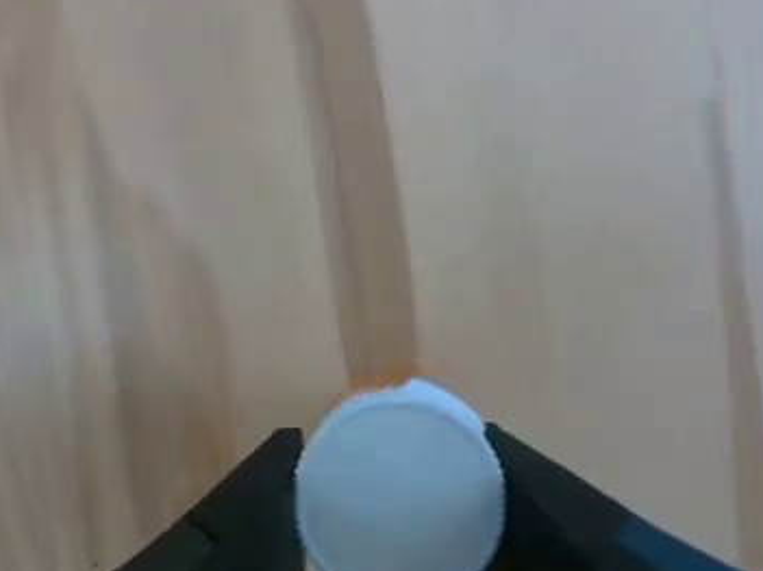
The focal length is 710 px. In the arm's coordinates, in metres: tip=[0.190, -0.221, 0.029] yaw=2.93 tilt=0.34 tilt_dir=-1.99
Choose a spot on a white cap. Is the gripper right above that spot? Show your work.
White cap: pixel (329, 511)
Going straight down, the gripper lands at: (378, 461)
Gap right in the picture ≈ -0.010 m
Gap up in the picture ≈ 0.001 m
Picture right, in the arm's axes = (cos(yaw), sin(yaw)) = (cos(2.93), sin(2.93)) = (-0.978, 0.210)
Picture up, in the arm's axes = (-sin(yaw), cos(yaw)) = (-0.210, -0.978)
Move = gap right · picture right + gap up · picture up = -0.010 · (-0.978, 0.210) + 0.001 · (-0.210, -0.978) = (0.010, -0.003) m
New position = tip + move = (0.190, -0.221) + (0.010, -0.003) = (0.200, -0.224) m
Length of the move = √(0.010² + (-0.003)²) = 0.010 m
Lined up (within 0.02 m)? 0.010 < 0.02, so yes
